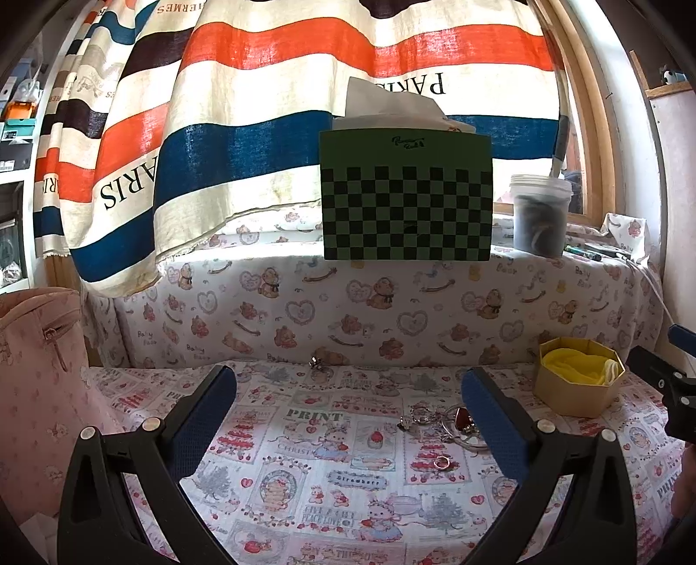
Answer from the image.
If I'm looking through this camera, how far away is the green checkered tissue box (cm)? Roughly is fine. 24
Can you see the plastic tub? Yes
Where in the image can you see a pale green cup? Pale green cup not found
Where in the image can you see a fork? Fork not visible
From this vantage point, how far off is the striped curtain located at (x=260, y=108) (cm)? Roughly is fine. 24
